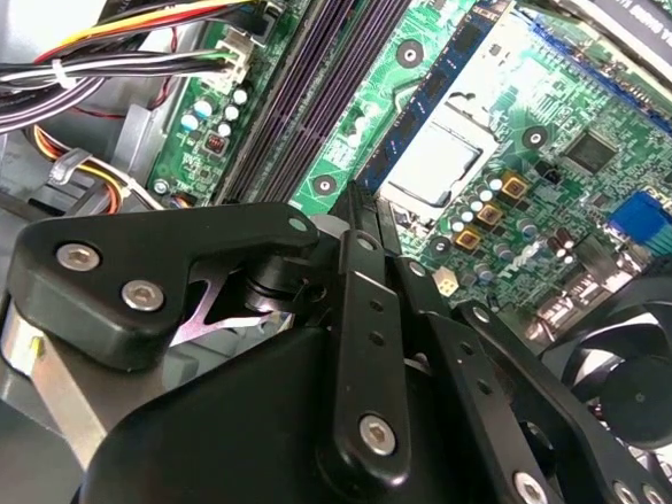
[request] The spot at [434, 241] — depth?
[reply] 256 mm
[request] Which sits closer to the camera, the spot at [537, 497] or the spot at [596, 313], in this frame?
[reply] the spot at [537, 497]
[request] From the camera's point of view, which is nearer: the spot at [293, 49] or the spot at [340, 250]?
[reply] the spot at [340, 250]
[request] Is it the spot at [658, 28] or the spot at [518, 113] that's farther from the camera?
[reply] the spot at [518, 113]
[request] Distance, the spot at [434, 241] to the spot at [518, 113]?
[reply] 79 mm
